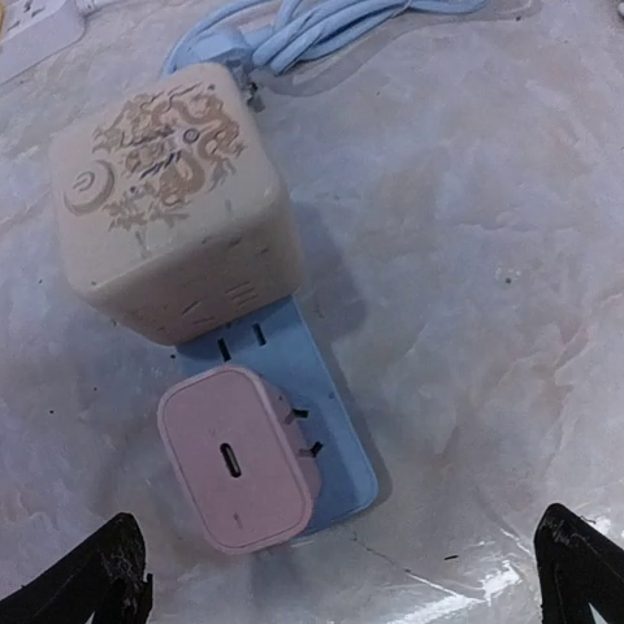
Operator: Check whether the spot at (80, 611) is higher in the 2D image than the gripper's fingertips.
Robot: no
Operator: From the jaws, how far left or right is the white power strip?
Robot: 18.5 cm left
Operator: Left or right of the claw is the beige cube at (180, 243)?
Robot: left
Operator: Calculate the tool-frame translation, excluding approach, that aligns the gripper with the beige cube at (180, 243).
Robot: 3.4 cm left; 5.8 cm up
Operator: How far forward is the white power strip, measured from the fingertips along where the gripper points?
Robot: 20.3 cm
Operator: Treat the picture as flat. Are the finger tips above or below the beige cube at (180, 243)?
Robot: below
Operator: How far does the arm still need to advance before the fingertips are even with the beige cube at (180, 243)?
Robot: 3.0 cm
